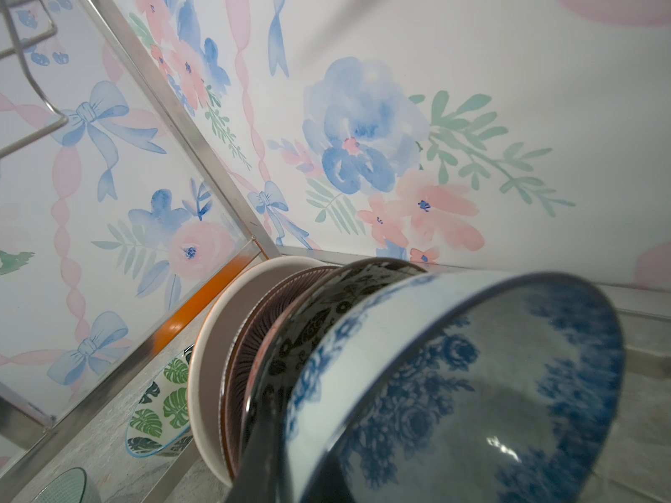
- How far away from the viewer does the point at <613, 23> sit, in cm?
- That's 17.1 cm.
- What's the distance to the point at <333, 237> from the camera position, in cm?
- I'd say 46.6 cm.
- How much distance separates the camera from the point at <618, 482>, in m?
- About 0.156 m from the camera.
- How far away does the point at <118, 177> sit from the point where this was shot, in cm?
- It's about 48.6 cm away.
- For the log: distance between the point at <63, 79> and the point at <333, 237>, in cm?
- 53.6 cm
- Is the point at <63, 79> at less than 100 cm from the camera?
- yes
